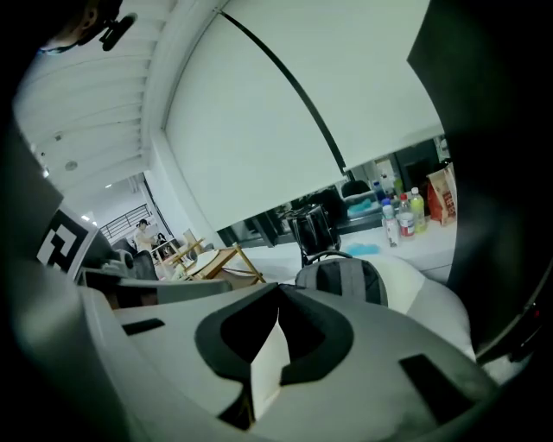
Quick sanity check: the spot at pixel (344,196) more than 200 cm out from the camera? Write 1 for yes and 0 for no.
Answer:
0
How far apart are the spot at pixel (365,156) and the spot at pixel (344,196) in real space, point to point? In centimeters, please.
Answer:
They're about 69.0 cm apart.
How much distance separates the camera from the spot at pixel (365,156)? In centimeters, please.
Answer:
About 49.1 cm from the camera.
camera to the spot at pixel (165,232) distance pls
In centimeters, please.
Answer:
Its depth is about 483.7 cm.
